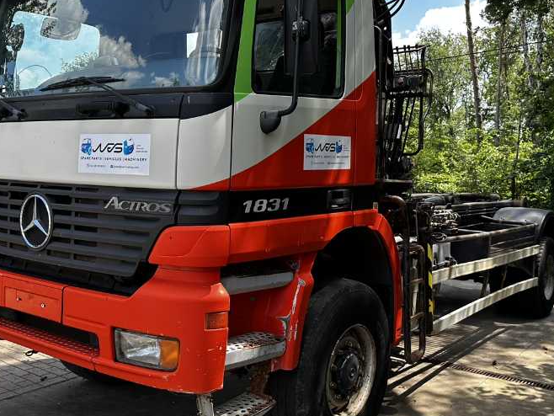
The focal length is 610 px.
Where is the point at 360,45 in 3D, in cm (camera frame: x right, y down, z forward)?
(55, -106, 395)

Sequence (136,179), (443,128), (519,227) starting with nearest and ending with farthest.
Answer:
(136,179)
(519,227)
(443,128)

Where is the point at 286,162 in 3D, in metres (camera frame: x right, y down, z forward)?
(0.05, -0.25, 3.37)

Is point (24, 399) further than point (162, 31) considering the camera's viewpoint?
Yes

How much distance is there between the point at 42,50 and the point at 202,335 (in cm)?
215

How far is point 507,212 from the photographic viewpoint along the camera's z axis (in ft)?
25.2

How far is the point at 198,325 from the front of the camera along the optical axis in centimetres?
286

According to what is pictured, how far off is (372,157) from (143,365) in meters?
2.04

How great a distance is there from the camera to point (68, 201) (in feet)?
11.1

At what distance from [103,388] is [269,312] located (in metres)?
2.28

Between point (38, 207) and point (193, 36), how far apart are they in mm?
1323

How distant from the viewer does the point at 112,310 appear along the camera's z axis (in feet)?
10.1

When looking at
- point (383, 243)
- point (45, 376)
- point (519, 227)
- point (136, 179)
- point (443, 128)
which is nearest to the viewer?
point (136, 179)

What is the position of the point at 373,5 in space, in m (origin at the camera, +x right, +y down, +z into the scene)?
(0.68, -1.43, 4.25)

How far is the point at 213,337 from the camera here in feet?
9.50

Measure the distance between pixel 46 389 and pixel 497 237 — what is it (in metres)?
4.47

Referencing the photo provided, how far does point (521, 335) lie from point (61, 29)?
565 centimetres

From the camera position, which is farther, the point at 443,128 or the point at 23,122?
the point at 443,128

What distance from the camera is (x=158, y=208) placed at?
302 centimetres

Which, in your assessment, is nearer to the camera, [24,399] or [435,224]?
[24,399]

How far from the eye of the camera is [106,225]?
3.19m

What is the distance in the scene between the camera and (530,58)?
35.7 metres

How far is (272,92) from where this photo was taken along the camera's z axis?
3.26 m
